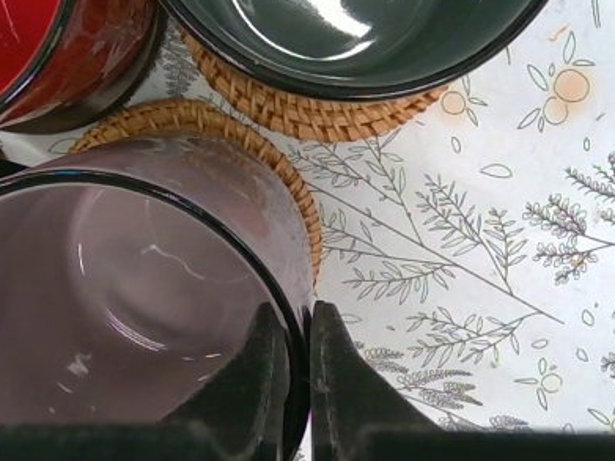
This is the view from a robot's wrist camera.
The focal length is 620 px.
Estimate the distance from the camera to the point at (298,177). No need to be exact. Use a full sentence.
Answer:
The distance from the camera to the point at (298,177) is 21 cm.
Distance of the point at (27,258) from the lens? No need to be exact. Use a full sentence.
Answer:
The point at (27,258) has a depth from the camera of 16 cm.
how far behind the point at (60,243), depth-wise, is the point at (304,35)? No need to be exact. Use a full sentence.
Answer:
In this image, the point at (304,35) is behind the point at (60,243) by roughly 3 cm.
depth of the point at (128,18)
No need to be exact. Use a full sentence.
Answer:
Along the camera's viewing axis, the point at (128,18) is 16 cm out.
